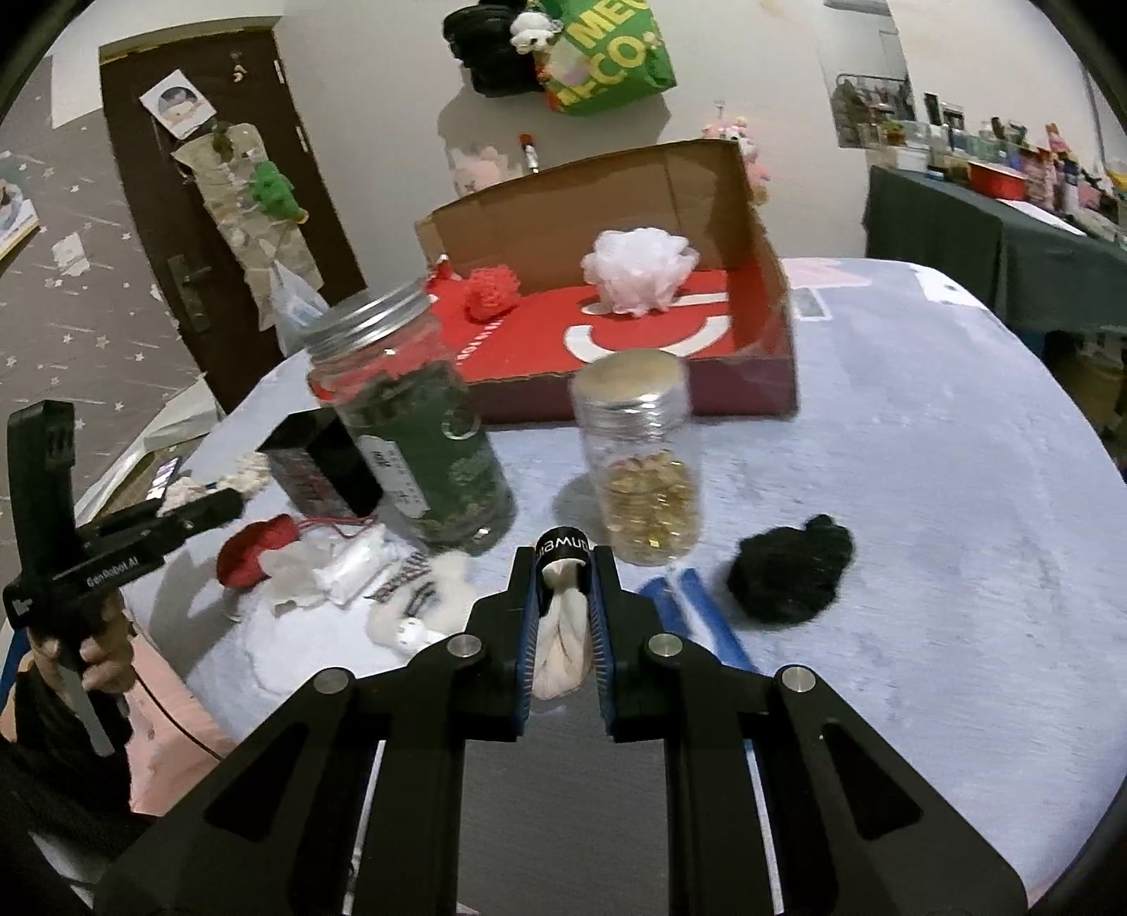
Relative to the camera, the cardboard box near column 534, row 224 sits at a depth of 17 inches.
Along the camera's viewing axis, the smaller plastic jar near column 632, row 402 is 5 inches out.
